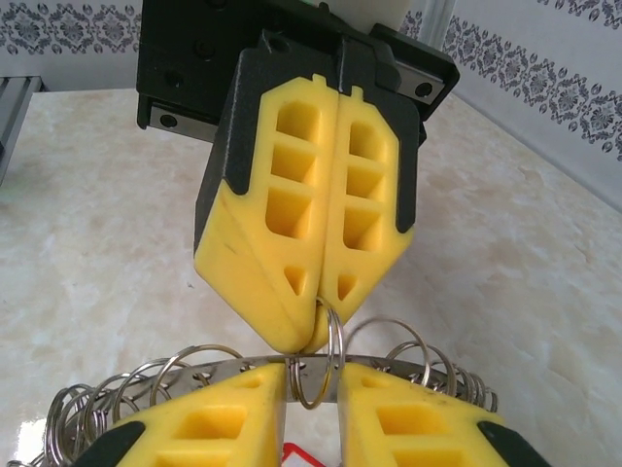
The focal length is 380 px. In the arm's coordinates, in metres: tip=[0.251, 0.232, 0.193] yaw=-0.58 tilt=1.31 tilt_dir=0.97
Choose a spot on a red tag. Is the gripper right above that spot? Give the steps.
Red tag: at (293, 451)
Going straight down, the gripper lands at: (313, 382)
Error right in the image ≈ 0.005 m, after correcting for the viewing angle (in raw pixels, the point is left of the landing spot)
Error up in the image ≈ 0.047 m, after correcting for the viewing angle (in raw pixels, the point is below the landing spot)
Image right, in the arm's axes = (cos(yaw), sin(yaw)) = (cos(-0.58), sin(-0.58)) = (0.836, -0.548)
Image up, in the arm's axes = (-sin(yaw), cos(yaw)) = (0.548, 0.836)
Move = error right × image right + error up × image up = 0.005 × (0.836, -0.548) + 0.047 × (0.548, 0.836) = (0.030, 0.037) m
Target = tip + move = (0.251, 0.232) + (0.030, 0.037) = (0.281, 0.269) m
Distance to move = √(0.030² + 0.037²) = 0.048 m
Lined up (within 0.02 m)? 0.048 ≥ 0.02, so no
